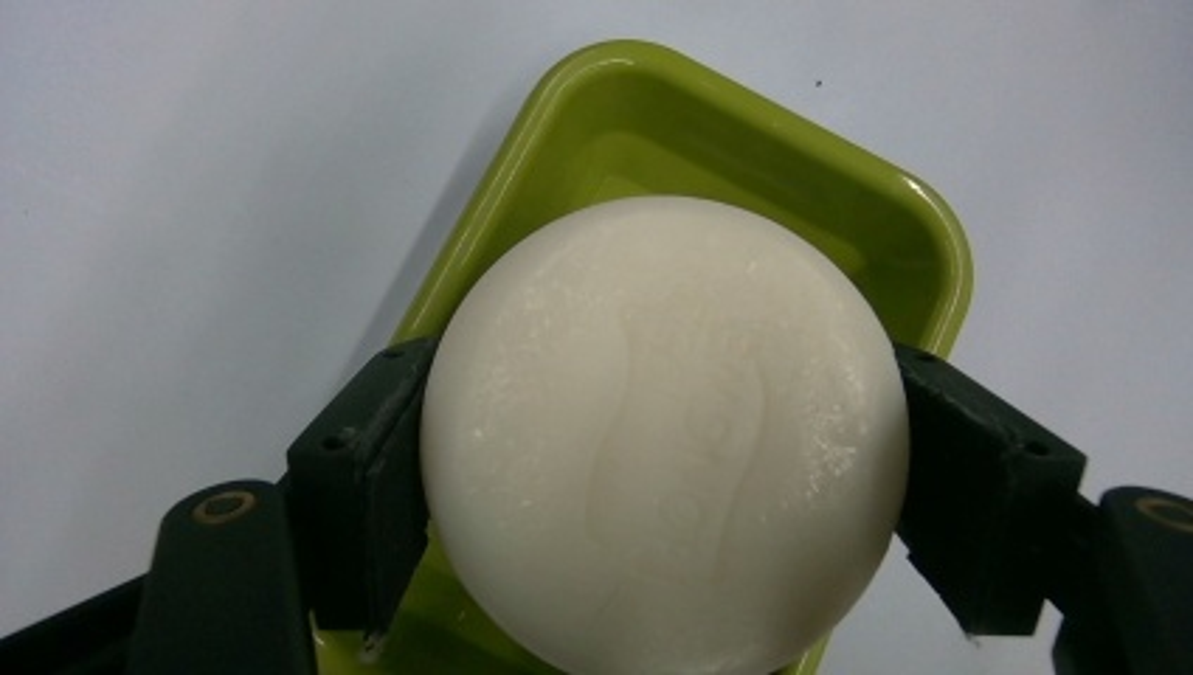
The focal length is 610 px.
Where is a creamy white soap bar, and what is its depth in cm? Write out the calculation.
Location: (665, 412)
Edges: (423, 435), (907, 435)
Apparent size = 907 - 423 = 484 px
Real size ≈ 6.1 cm
Depth = focal length * real size / apparent size = 610 * 6.1 / 484 = 7.7 cm
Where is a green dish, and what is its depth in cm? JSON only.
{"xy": [634, 125], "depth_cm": 13.3}
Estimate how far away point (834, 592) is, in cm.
7.3
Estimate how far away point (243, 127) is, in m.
0.15
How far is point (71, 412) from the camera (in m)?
0.14
